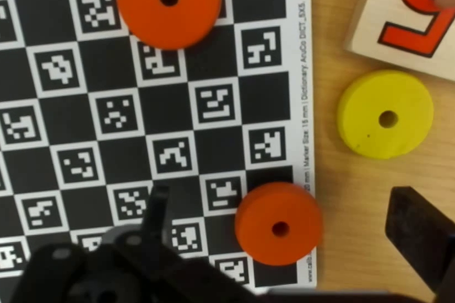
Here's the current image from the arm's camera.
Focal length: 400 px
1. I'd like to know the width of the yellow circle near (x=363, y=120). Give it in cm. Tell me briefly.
The yellow circle near (x=363, y=120): about 3.8 cm.
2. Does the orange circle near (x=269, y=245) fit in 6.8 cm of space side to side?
yes
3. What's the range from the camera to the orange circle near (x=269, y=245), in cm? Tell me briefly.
Estimated at 17.2 cm.
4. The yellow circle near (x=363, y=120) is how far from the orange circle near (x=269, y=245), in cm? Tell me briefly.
roughly 6.5 cm
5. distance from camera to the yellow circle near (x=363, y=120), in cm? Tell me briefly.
The yellow circle near (x=363, y=120) sits about 16.2 cm away.
